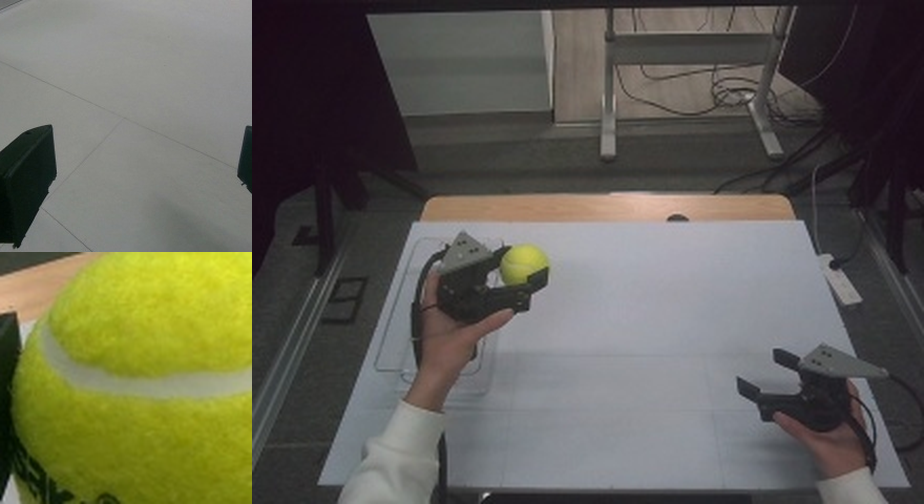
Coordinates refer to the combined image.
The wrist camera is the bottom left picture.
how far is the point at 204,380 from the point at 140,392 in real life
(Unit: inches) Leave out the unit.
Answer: 0.4
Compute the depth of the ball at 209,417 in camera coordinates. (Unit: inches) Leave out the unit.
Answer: 3.0
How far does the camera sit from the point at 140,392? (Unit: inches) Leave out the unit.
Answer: 3.1
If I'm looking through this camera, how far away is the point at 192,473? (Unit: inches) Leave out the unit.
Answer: 3.0
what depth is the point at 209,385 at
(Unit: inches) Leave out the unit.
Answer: 3.0
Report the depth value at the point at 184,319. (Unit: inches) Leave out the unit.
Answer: 3.1
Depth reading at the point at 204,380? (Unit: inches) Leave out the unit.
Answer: 3.0
